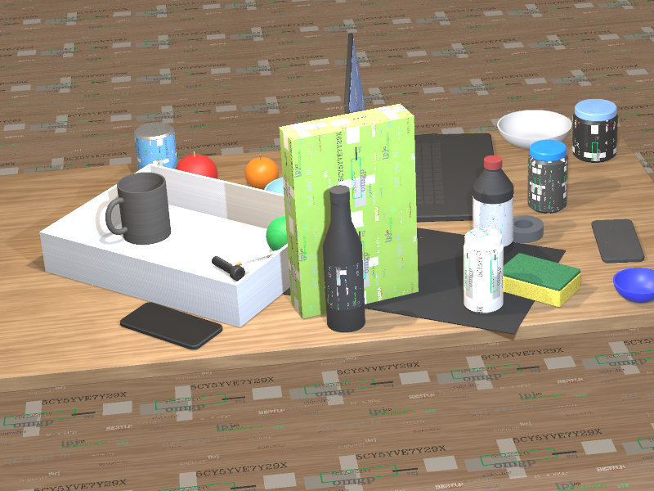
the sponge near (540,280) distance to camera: 8.1 ft
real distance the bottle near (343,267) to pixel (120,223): 1.9 ft
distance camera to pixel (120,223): 9.1 ft
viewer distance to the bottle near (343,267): 7.8 ft
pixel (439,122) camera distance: 17.8 ft
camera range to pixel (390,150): 7.8 ft
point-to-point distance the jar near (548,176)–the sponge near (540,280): 1.0 ft
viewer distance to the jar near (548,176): 8.9 ft
